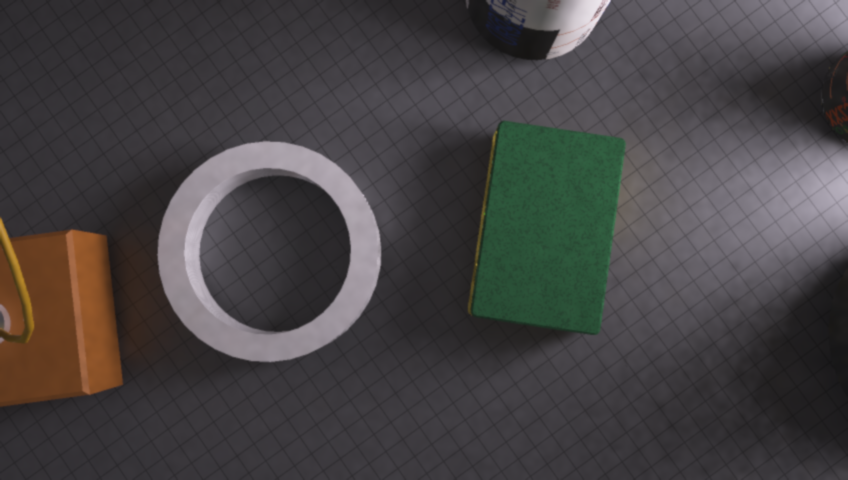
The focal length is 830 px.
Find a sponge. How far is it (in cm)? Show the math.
Pixel: (547, 227)
Edge pixels: (533, 325), (562, 129)
Span in pixels = √((562 − 533)² + (325 − 129)²) = 198 px
Real span ≈ 8.9 cm
Depth = focal length × real span / span in pixels = 830 × 8.9 / 198 = 37.3 cm
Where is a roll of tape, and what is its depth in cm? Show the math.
Pixel: (194, 219)
Edge pixels: (169, 301), (366, 202)
Span in pixels = √((366 − 169)² + (301 − 202)²) = 220 px
Real span ≈ 10.0 cm
Depth = focal length × real span / span in pixels = 830 × 10.0 / 220 = 37.7 cm
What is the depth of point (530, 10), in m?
0.334
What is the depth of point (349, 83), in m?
0.406
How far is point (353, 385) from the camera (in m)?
0.397
